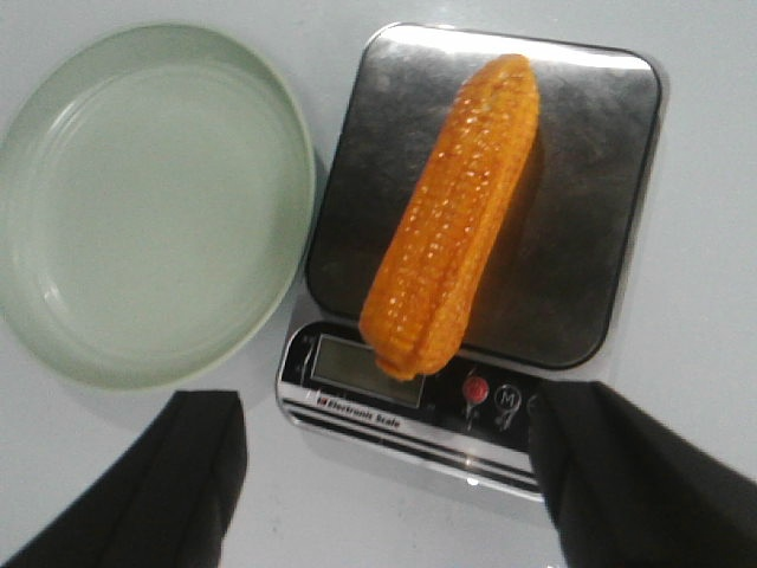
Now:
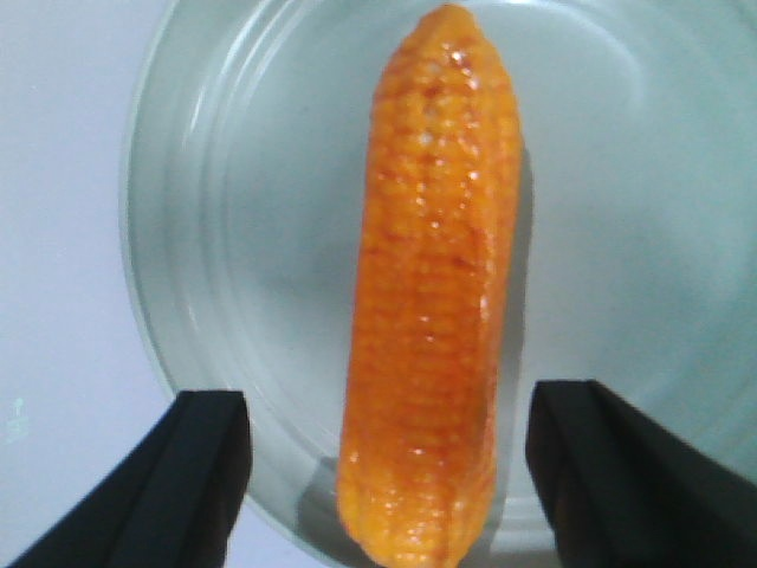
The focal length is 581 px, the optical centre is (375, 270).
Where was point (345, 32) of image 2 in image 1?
[116, 116]
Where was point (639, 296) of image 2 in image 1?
[227, 243]
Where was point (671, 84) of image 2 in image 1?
[245, 152]
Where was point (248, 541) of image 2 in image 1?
[27, 387]
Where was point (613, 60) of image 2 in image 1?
[225, 141]
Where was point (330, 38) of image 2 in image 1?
[109, 117]
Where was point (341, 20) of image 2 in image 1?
[114, 110]
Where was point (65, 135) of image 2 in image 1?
out of view
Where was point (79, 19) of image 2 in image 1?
out of view
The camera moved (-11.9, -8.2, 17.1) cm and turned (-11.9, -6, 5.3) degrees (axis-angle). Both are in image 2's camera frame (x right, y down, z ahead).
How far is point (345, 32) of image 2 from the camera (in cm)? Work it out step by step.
Same point in image 1: (116, 116)
Lens distortion: small
Without the rotation = (116, 116) rotated by (11.9, 6, -5.3) degrees = (151, 11)
Parallax in x = 151 - 345 = -194 px
Pixels from centre = 151 - 375 = -224 px
Depth = (focal length * move right - pixels from centre * move ahead) / parallax = (581 * (-11.9) - (-224) * 17.1) / (-194) = (-6913.9 - (-3830.4)) / (-194) = -3083.5 / (-194) = 15.9 cm
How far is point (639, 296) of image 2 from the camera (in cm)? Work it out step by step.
Same point in image 1: (227, 243)
Lens distortion: small
Without the rotation = (227, 243) rotated by (11.9, 6, -5.3) degrees = (280, 132)
Parallax in x = 280 - 639 = -359 px
Pixels from centre = 280 - 375 = -95 px
Depth = (focal length * move right - pixels from centre * move ahead) / parallax = (581 * (-11.9) - (-95) * 17.1) / (-359) = (-6913.9 - (-1624.5)) / (-359) = -5289.4 / (-359) = 14.7 cm
